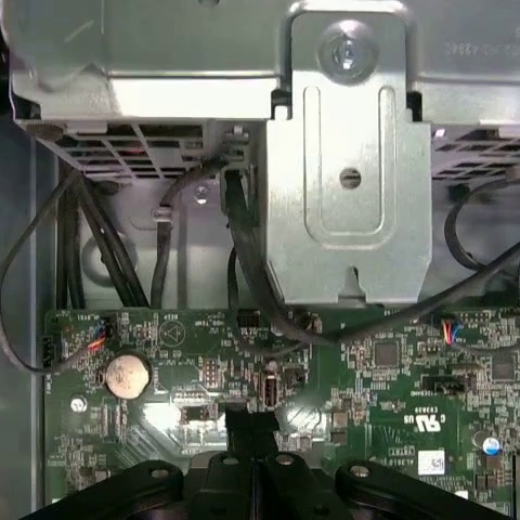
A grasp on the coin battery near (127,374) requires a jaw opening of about 2.2 cm.
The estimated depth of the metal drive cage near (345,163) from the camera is 12.5 cm.
